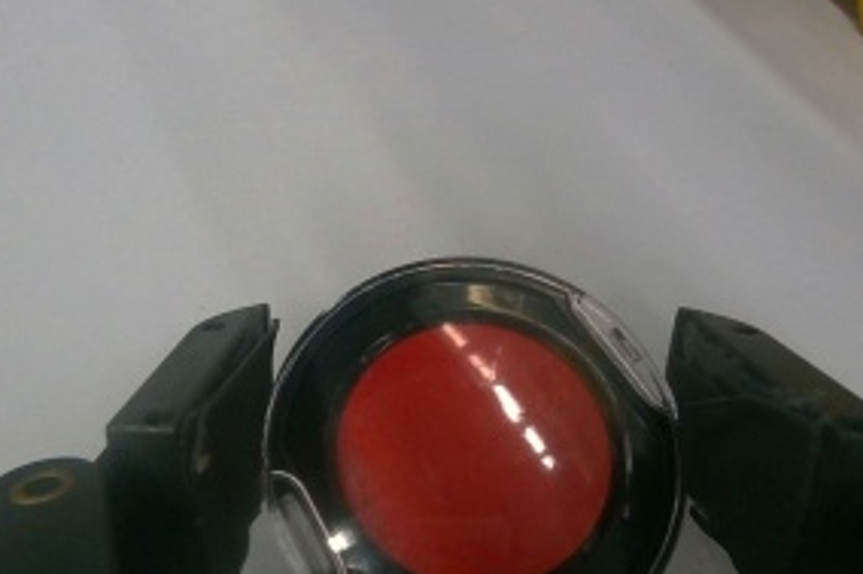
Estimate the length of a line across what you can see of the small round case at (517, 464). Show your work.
True size ≈ 4.9 cm
Opposite edges: (265, 464), (676, 464)
Size in pixels = 676 − 265 = 411 px
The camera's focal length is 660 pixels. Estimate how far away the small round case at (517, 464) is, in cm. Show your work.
Distance from the camera = focal length × true size / size in pixels = 660 × 4.9 / 411 = 7.9 cm
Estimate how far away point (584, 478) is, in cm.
7.8
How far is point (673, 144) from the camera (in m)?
0.160
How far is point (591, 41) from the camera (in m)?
0.177
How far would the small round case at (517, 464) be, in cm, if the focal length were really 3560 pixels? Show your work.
Distance from the camera = focal length × true size / size in pixels = 3560 × 4.9 / 411 = 42.4 cm
